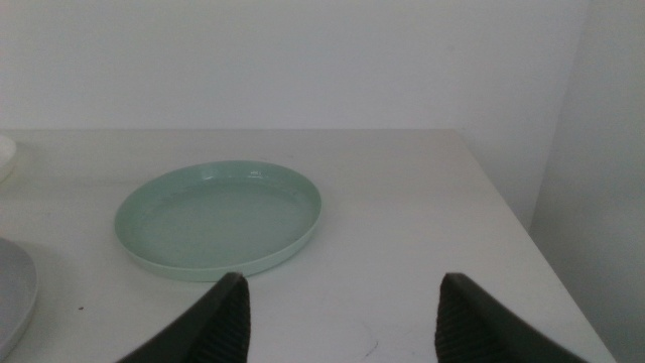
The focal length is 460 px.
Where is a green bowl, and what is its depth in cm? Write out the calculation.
Location: (220, 218)
Endpoints: (118, 238), (321, 202)
Size in pixels = √((321 - 118)² + (238 - 202)²) = 206 px
True size ≈ 18.5 cm
Distance from the camera = focal length × true size / size in pixels = 460 × 18.5 / 206 = 41.3 cm
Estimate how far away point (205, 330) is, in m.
0.084
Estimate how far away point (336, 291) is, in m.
0.359
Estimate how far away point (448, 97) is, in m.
0.626
